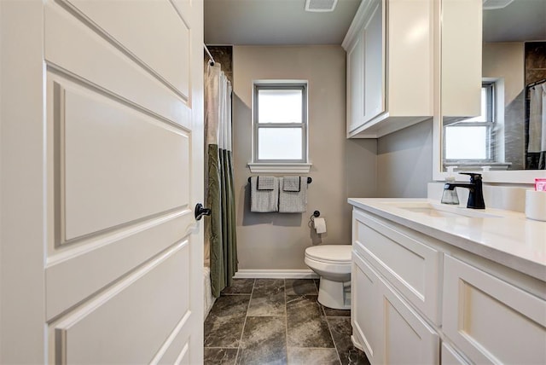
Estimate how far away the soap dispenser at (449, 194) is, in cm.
128.1
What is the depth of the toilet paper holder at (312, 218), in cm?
244.1
